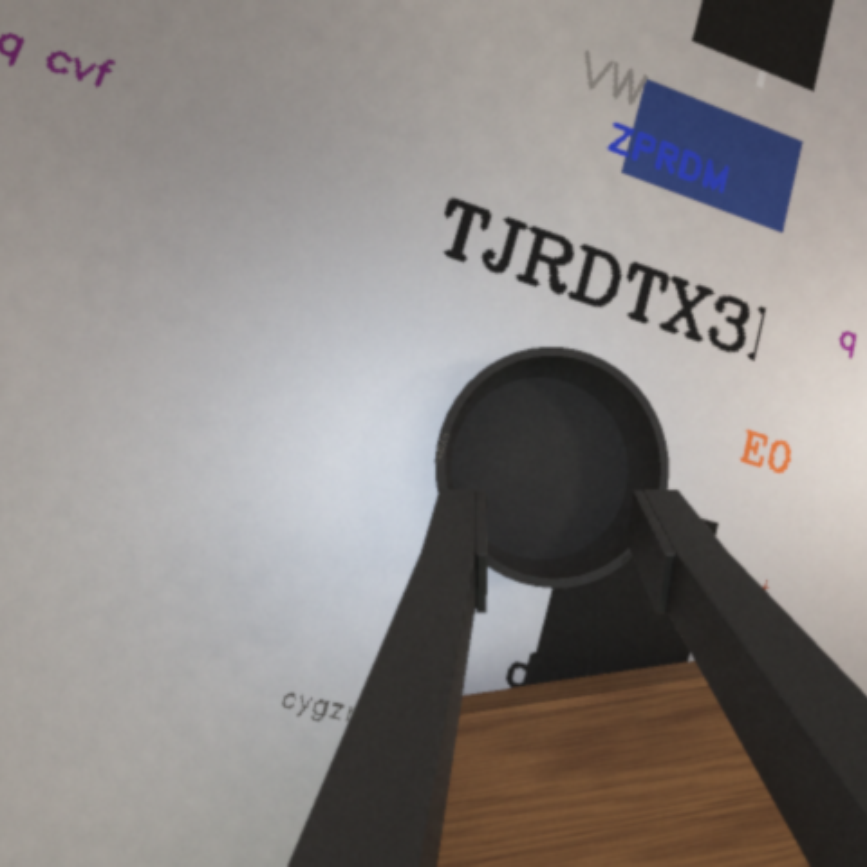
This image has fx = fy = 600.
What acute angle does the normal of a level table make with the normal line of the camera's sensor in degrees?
7
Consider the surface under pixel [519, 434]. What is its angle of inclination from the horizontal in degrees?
0
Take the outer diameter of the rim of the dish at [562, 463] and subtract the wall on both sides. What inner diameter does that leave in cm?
6.2
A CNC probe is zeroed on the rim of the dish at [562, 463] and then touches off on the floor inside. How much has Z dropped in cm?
1.6
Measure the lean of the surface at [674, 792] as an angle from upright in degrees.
90
